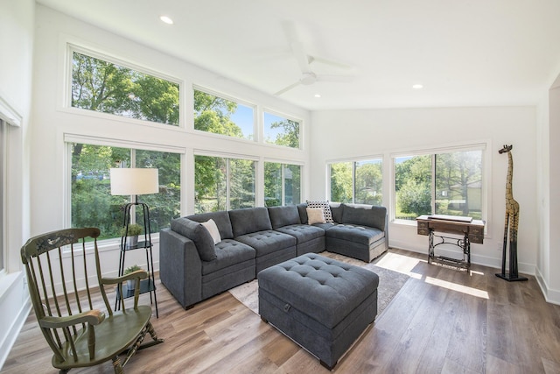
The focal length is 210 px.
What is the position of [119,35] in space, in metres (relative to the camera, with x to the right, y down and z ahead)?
(-2.26, -2.13, 3.01)

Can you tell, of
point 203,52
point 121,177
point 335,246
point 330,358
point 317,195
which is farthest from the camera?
point 317,195

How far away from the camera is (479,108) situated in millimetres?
3514

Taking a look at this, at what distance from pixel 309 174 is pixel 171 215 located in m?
3.67

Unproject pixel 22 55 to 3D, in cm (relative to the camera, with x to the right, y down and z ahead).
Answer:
(-257, -131, 214)

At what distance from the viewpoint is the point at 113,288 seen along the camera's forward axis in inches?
109

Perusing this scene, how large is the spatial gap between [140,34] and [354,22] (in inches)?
112

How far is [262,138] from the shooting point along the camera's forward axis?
4828mm

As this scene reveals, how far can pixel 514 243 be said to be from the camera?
291 cm

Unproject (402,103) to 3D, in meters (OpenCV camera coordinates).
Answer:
(2.28, -1.54, 3.98)

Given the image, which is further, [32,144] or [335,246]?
[335,246]

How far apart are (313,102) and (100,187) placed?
13.9ft

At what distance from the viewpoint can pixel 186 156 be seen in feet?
12.0

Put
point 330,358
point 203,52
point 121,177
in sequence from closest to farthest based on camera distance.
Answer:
1. point 330,358
2. point 121,177
3. point 203,52

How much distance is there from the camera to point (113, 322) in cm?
161

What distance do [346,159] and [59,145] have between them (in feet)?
16.6

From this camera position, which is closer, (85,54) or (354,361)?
(354,361)

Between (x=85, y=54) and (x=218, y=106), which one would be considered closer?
(x=85, y=54)

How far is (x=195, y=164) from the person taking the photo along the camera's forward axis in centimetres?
384

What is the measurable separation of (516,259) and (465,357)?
223cm

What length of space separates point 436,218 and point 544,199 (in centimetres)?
121

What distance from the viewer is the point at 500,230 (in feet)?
11.1

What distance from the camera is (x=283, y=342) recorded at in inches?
73.7
